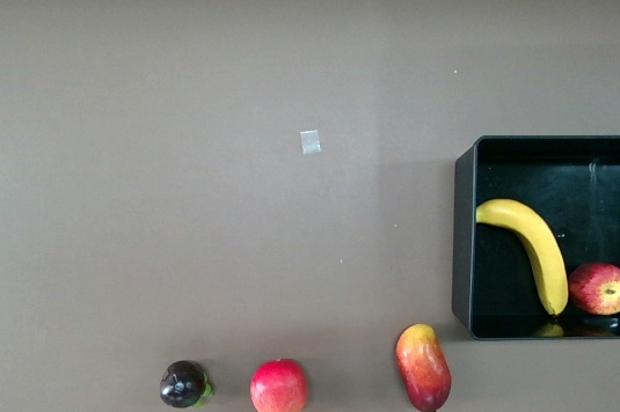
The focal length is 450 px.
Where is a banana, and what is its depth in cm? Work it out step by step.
Position in the image: (513, 215)
Opposite edges: (493, 199), (567, 293)
Apparent size = sqrt((567 - 493)**2 + (293 - 199)**2) = 120 px
Real size ~ 16.1 cm
Depth = focal length * real size / apparent size = 450 * 16.1 / 120 = 60.4 cm
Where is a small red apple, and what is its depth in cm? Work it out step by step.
Position in the image: (602, 291)
Opposite edges: (600, 262), (600, 314)
Apparent size = 314 - 262 = 52 px
Real size ~ 6.7 cm
Depth = focal length * real size / apparent size = 450 * 6.7 / 52 = 58.0 cm
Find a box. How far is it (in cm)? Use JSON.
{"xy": [602, 190], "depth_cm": 61.4}
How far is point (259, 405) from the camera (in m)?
0.59
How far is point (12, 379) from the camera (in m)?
0.64
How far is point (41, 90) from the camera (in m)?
0.60
